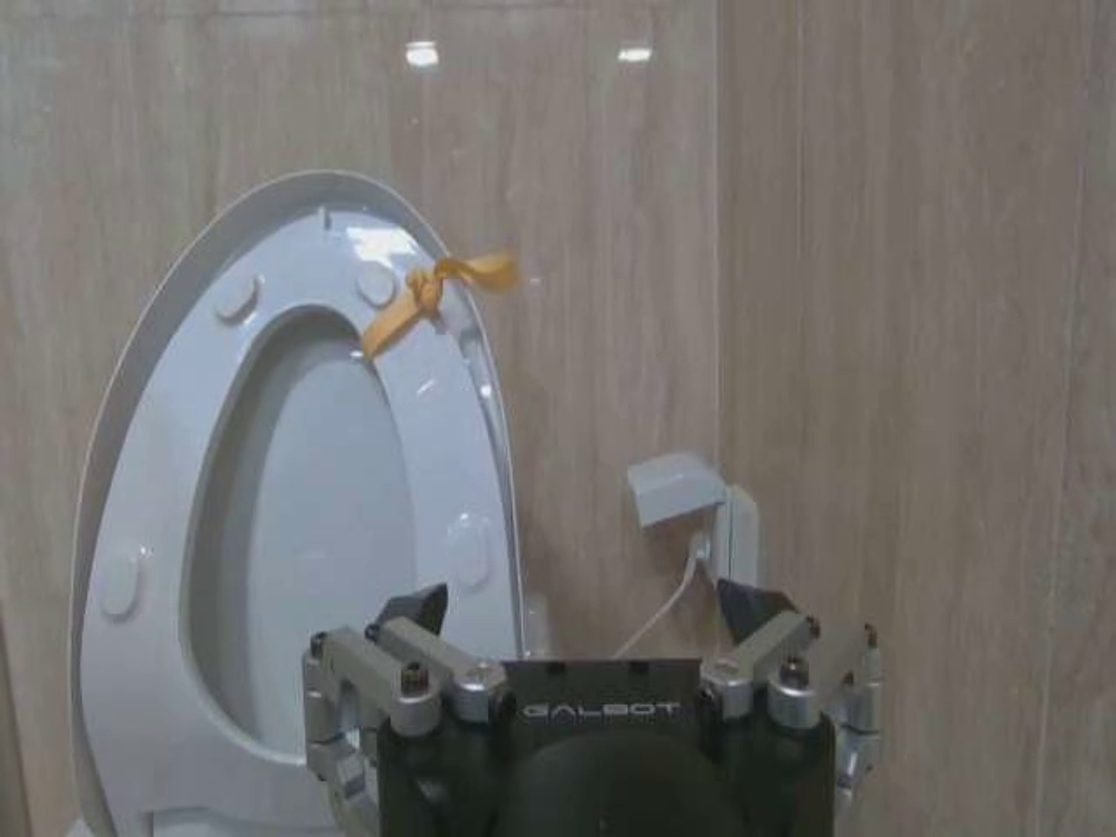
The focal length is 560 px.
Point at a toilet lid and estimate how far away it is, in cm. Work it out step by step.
Location: (281, 483)
Edges: (81, 503), (511, 503)
Apparent size = 511 - 81 = 430 px
Actual size ≈ 39.0 cm
Depth = focal length * actual size / apparent size = 560 * 39.0 / 430 = 50.8 cm
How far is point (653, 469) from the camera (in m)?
0.735
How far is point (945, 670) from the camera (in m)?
0.366
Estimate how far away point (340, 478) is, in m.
0.541
